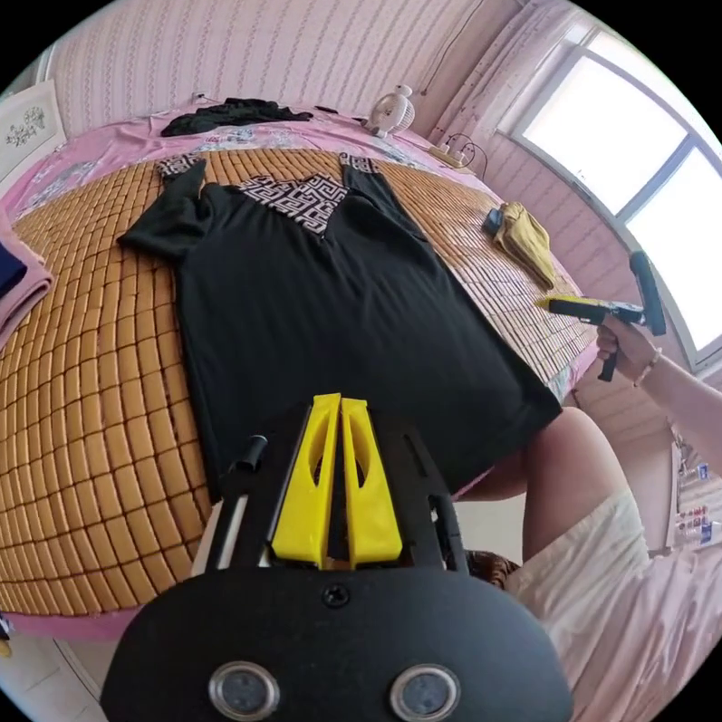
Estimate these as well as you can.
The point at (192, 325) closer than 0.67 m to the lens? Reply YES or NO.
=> YES
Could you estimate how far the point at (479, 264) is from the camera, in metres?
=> 0.754 m
